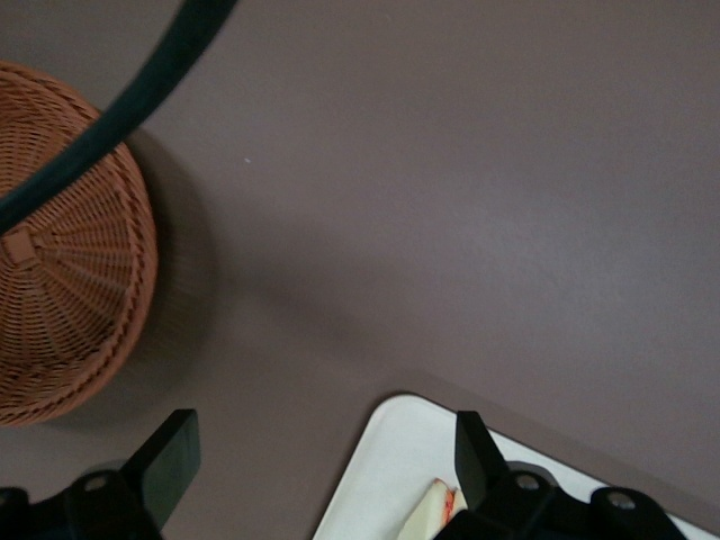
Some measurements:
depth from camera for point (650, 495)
36.3 centimeters.

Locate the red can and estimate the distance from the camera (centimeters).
This image doesn't seem to have a red can in it.

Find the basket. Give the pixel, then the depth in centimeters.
(68, 293), 38.2 centimeters

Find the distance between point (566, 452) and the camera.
36.7 centimeters.

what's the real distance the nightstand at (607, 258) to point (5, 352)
There isn't a nightstand in this view.

